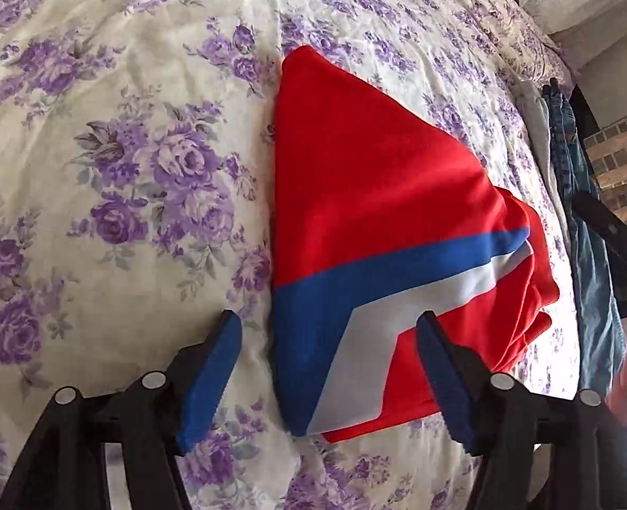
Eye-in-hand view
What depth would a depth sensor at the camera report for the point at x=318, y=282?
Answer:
about 13.2 centimeters
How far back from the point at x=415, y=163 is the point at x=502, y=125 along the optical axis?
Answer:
about 24.9 centimeters
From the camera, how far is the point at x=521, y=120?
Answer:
about 46.3 centimeters
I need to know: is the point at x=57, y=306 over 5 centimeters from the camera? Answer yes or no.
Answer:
yes
